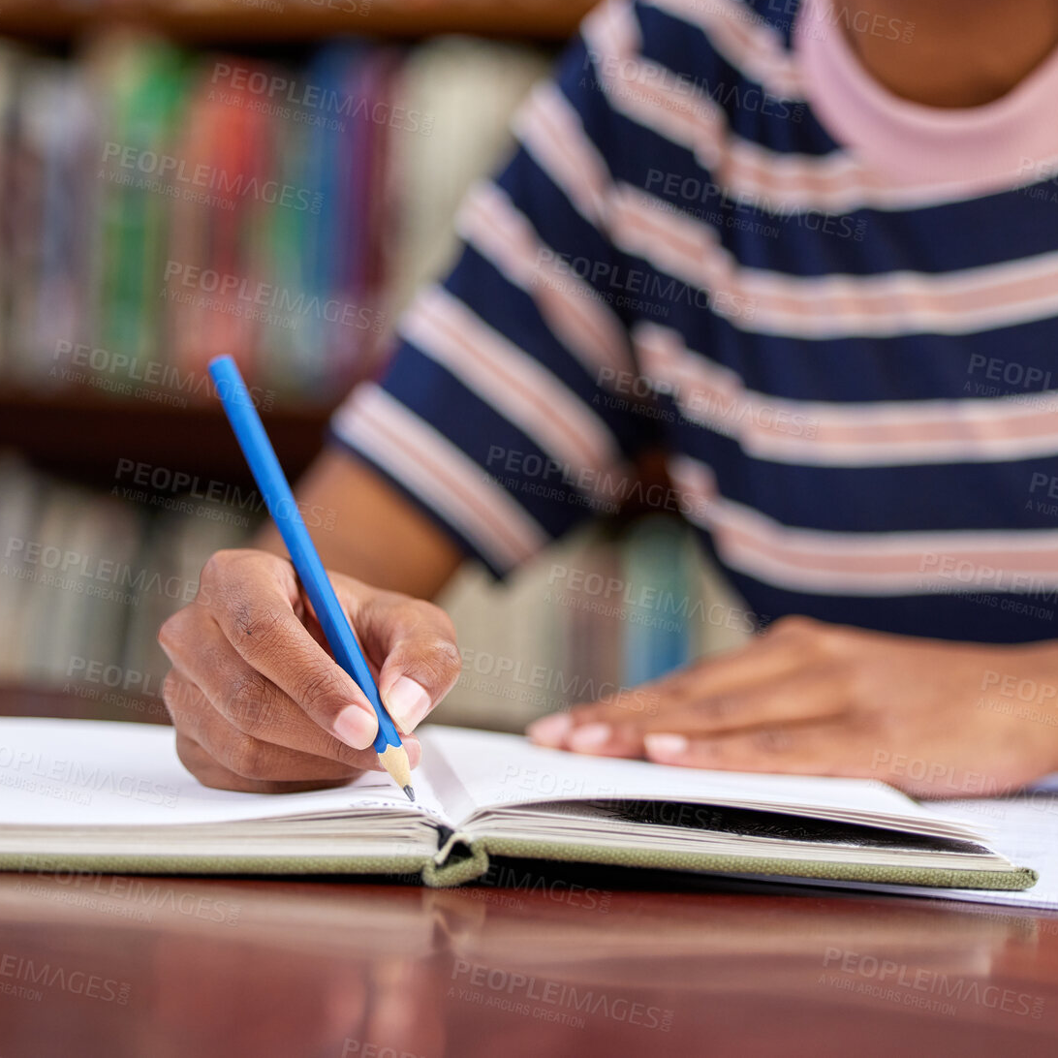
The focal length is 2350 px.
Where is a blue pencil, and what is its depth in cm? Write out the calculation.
Position in the image: (306, 557)
Edge pixels: (215, 358), (414, 798)
Span in pixels = √((414 − 215)² + (798 − 358)²) = 483 px
True span ≈ 14.1 cm
Depth = focal length × true span / span in pixels = 2350 × 14.1 / 483 = 68.6 cm
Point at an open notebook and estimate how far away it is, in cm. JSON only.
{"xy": [393, 833], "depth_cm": 62.4}
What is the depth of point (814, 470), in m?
1.020
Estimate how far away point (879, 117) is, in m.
1.002
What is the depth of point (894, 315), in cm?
100.5
